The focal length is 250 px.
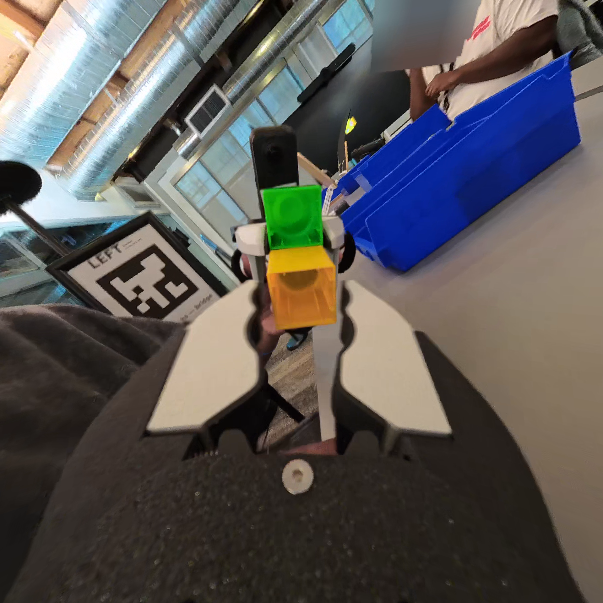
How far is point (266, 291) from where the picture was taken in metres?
0.24

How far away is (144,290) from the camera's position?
0.59 metres

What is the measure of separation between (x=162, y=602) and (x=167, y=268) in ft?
2.21

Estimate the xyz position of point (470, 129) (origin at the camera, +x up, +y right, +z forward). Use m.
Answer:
(0.314, 0.309, 0.462)

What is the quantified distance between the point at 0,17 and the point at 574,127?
333.9cm

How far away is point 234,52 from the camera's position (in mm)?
3820

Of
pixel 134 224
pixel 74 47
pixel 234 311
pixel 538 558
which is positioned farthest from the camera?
pixel 74 47

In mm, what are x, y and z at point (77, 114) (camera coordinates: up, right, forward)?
(1734, -2077, 2342)

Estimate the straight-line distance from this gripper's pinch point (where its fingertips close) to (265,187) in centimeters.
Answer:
16.3

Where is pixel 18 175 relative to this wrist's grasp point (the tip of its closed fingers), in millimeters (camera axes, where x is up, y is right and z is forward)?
(612, -1397, 1104)

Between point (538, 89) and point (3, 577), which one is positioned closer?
point (3, 577)

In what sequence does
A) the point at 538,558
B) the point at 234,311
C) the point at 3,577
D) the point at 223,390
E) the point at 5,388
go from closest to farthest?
the point at 538,558 < the point at 223,390 < the point at 234,311 < the point at 3,577 < the point at 5,388

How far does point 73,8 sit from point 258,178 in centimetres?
302.7

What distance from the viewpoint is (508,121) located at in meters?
0.30

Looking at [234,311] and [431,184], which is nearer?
[234,311]

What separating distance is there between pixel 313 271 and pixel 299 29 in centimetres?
519.8

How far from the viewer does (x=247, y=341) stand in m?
0.09

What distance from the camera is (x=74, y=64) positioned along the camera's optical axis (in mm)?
2008

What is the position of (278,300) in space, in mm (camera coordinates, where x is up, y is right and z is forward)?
(1, -12, 129)

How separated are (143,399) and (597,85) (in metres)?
0.74

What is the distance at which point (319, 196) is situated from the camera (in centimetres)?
14.0

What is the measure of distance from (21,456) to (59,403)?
0.171 ft

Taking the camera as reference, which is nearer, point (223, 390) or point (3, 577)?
point (223, 390)

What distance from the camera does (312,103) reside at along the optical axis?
3.39 m

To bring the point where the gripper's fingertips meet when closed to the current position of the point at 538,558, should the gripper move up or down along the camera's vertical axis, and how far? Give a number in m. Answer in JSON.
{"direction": "down", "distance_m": 0.053}

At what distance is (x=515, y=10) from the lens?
2.906 ft

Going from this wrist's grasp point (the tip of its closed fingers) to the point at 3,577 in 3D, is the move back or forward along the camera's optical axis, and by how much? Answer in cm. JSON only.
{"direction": "forward", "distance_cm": 2.0}
